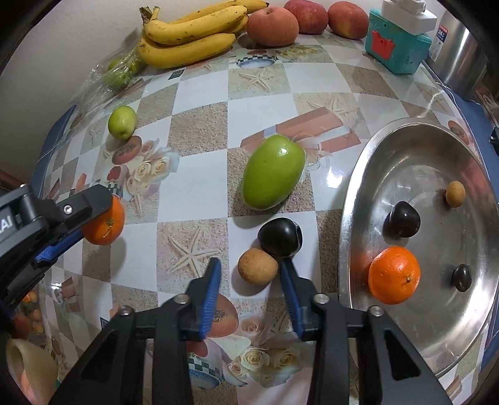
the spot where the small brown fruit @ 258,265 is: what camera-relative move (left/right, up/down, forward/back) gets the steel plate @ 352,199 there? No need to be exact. left by 6 cm, down by 4 cm and forward by 1 cm
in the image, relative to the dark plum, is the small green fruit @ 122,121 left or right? left
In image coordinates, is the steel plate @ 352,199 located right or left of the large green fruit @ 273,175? right
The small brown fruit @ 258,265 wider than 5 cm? no
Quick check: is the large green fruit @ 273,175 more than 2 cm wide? yes
